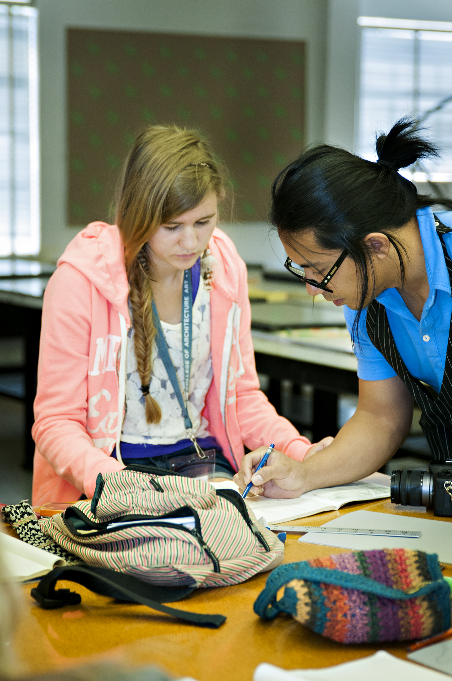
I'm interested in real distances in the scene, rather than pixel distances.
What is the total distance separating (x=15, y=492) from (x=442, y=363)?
250cm

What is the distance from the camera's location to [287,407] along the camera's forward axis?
4305 millimetres

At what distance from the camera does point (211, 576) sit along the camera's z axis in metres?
0.89

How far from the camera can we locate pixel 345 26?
21.3 feet

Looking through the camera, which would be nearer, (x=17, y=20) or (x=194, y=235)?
(x=194, y=235)

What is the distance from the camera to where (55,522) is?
102 centimetres

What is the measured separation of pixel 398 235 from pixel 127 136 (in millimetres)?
4989

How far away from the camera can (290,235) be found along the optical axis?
1249 millimetres

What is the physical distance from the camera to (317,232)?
121 centimetres

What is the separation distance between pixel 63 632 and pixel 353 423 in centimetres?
78

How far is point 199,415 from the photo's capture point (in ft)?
5.64

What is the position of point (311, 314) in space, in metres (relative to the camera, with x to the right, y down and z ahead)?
(0.36, -0.11, 3.11)

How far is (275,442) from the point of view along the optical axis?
5.45 feet

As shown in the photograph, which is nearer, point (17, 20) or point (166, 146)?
point (166, 146)

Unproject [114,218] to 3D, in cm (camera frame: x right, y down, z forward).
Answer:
(-26, -28, 171)

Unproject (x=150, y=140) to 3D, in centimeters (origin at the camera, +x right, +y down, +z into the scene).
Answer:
(-16, -42, 159)

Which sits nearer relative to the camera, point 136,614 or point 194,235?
point 136,614

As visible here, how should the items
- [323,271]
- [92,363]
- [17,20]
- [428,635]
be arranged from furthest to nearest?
1. [17,20]
2. [92,363]
3. [323,271]
4. [428,635]

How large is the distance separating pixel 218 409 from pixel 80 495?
0.37 metres

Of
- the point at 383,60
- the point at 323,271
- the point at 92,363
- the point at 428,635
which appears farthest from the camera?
the point at 383,60

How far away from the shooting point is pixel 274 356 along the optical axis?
2.60 metres

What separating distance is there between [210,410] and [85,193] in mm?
4435

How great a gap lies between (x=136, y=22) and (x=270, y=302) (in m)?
3.47
